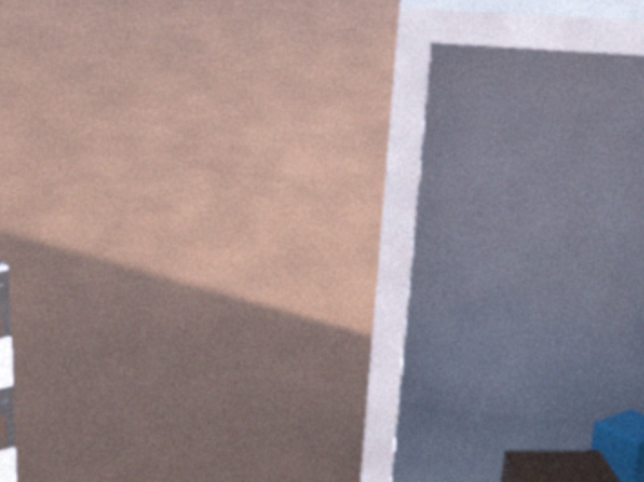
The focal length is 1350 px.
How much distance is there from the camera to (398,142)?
56.8 centimetres

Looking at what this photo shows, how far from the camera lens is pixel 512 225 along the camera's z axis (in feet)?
2.759

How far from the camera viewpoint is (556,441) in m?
0.856

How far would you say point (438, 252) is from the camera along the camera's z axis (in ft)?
2.794

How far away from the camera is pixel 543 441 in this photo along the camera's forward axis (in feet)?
2.805
